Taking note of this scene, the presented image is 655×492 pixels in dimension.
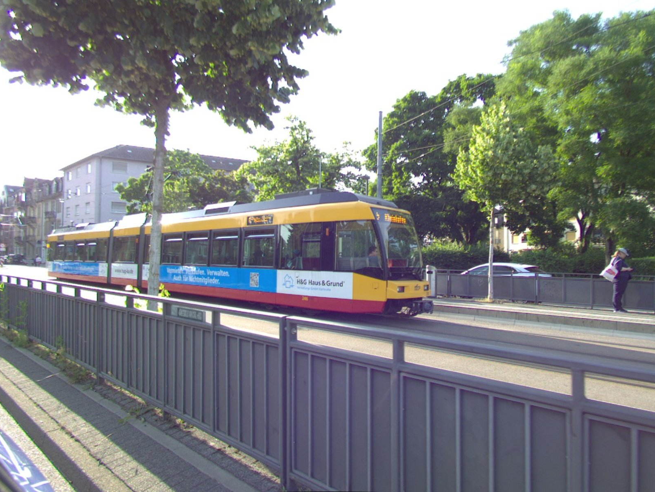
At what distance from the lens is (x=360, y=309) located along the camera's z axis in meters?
9.82

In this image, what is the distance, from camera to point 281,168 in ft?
102

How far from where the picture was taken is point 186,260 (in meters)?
15.0

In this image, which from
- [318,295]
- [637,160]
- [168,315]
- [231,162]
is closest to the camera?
[318,295]

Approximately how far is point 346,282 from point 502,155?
5.59 meters

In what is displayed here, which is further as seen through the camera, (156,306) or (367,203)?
(156,306)

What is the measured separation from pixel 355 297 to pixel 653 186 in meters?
16.1

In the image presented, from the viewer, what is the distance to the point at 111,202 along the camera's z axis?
59.7 meters

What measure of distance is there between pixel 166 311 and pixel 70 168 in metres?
66.6

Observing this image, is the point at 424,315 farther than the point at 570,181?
No

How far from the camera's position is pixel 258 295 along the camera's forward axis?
1216 cm

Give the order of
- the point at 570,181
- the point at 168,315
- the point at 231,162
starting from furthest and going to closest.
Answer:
the point at 231,162
the point at 570,181
the point at 168,315

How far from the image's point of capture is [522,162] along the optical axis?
11.8 metres

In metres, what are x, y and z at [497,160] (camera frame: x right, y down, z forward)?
(4.83, -2.36, 11.60)

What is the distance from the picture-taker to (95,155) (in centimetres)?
5882

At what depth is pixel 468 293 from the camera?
13.7 meters

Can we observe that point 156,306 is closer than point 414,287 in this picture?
No

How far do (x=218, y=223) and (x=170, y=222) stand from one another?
3.54 m

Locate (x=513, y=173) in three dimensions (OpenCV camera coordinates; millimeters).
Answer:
(5408, -2045, 11812)

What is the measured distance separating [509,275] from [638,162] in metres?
7.27

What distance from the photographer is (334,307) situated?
10203 mm

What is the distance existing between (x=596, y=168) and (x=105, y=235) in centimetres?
2265

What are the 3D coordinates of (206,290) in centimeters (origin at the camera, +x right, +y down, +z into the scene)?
(-414, 149, 1400)
